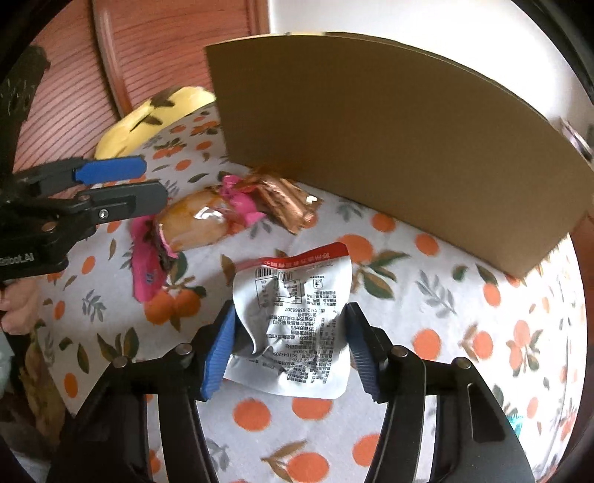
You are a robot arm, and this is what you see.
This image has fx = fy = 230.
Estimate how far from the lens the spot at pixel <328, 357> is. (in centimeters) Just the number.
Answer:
9.7
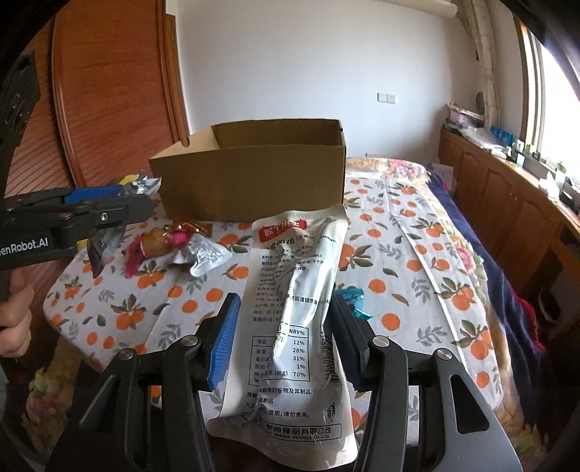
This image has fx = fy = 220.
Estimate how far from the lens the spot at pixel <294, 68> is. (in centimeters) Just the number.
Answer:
152.6
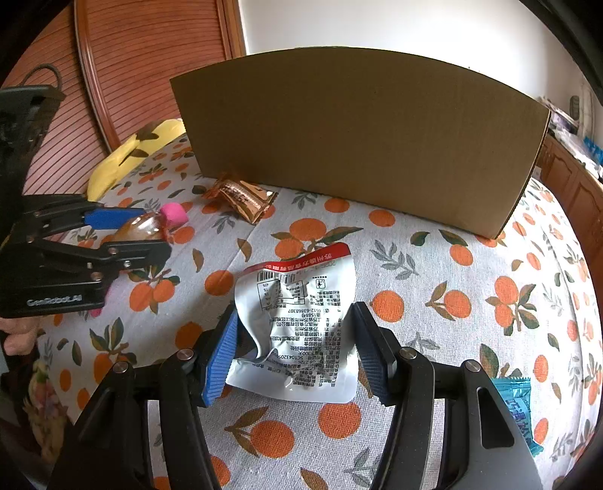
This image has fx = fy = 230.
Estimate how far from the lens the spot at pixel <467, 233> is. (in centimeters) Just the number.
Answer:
15.2
